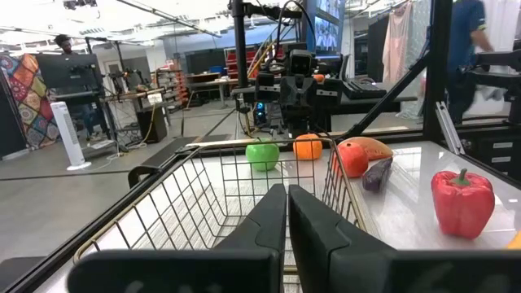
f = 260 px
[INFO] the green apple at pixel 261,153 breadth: 69 millimetres.
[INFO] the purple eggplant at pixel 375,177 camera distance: 471 millimetres.
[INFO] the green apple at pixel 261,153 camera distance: 565 millimetres.
